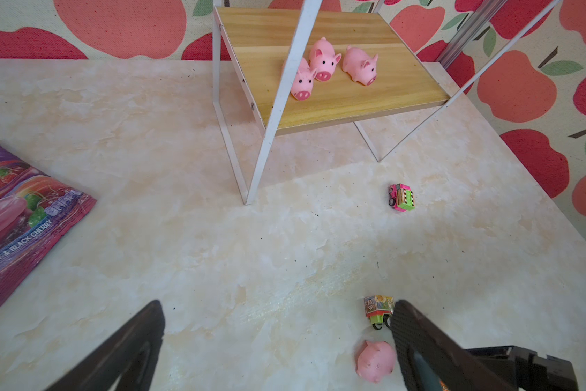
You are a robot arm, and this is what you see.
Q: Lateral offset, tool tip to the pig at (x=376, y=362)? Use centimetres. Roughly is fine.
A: right: 12 centimetres
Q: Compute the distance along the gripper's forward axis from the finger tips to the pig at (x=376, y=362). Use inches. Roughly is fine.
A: 4 inches
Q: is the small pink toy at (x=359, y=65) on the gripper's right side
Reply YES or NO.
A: YES
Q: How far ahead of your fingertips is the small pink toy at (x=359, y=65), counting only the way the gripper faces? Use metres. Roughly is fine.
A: 0.25 metres
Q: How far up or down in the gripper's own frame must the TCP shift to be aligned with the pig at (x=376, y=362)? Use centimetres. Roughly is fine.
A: down: 22 centimetres
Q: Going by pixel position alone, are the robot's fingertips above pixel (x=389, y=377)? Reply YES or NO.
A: YES
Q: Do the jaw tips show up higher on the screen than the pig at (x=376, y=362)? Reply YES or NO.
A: YES
